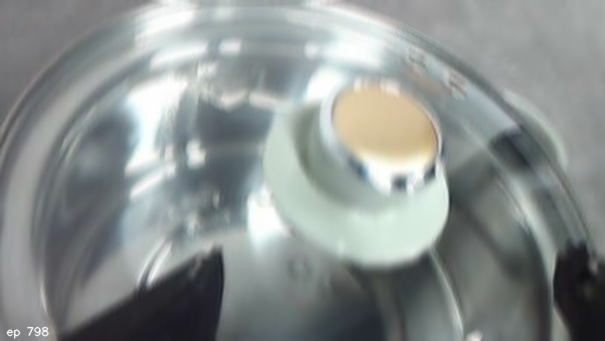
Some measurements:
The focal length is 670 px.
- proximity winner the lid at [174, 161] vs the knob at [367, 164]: The knob.
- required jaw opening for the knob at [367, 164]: 59 mm.
